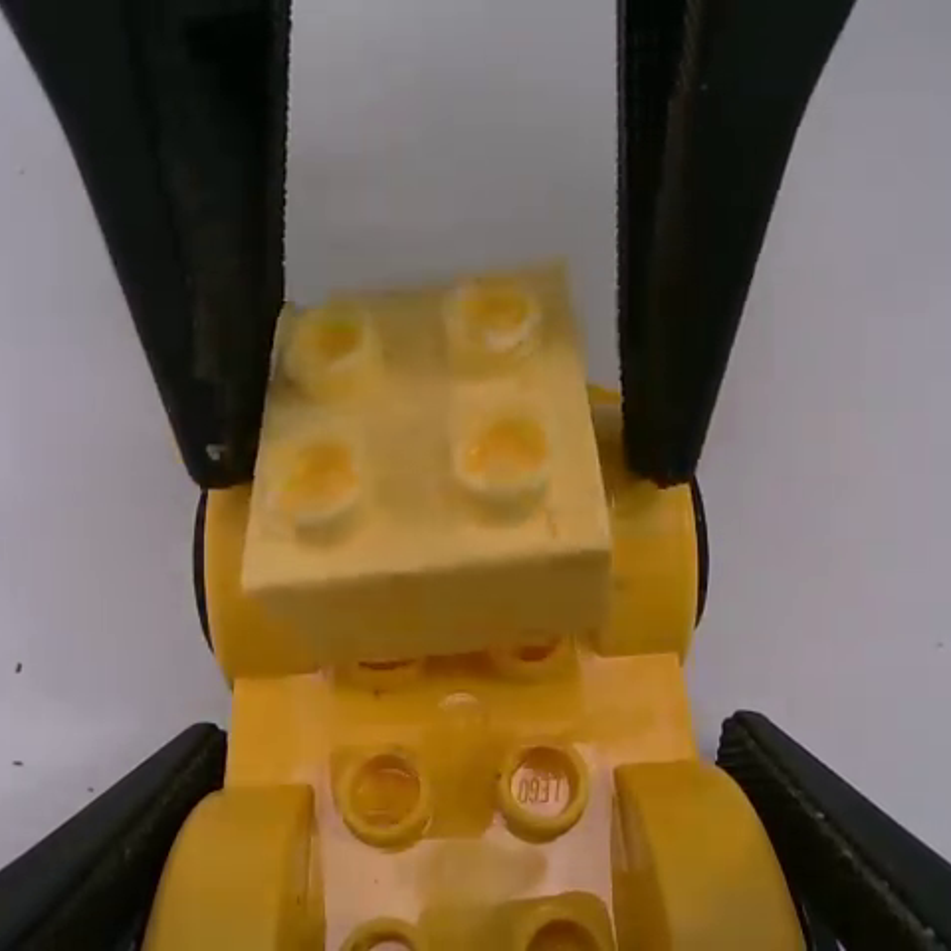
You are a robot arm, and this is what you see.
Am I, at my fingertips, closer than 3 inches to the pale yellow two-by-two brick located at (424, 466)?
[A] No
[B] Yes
B
